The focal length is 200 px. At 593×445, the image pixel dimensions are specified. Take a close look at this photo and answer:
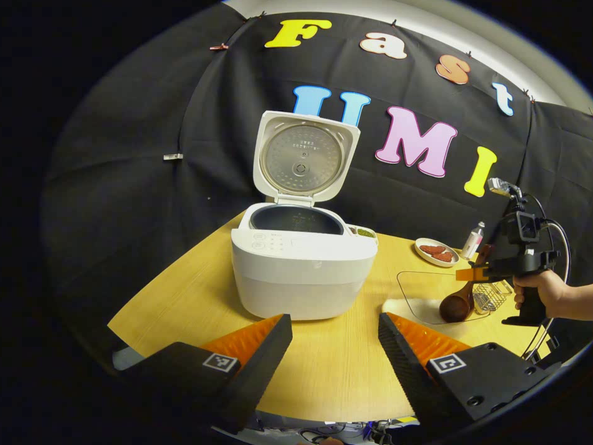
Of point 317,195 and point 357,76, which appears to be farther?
point 357,76

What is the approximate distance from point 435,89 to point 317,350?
1.144 m

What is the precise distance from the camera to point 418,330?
94 millimetres

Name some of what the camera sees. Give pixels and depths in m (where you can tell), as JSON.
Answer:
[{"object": "spoon", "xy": [455, 305], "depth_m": 0.295}, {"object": "rice cooker", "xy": [301, 266], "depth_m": 0.264}, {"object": "clear rice container", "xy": [431, 299]}]

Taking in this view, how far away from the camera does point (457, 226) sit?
0.788 metres

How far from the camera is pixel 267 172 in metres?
0.487

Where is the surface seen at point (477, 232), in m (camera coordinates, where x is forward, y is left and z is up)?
(0.580, -0.751, -0.043)

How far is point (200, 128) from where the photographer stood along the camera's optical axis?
0.772m

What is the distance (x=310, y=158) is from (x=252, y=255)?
32.8cm

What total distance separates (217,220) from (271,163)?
2.033ft

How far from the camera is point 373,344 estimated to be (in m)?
0.285

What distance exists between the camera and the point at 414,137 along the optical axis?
0.678m

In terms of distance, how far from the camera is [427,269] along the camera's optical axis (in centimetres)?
54.6

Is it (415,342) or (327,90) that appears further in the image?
(327,90)

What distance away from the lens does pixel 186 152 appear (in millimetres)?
790

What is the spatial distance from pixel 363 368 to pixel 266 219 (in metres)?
0.416

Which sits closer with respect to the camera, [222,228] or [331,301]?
[331,301]

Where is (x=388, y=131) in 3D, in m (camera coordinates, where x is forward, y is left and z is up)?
(0.695, -0.370, 0.444)
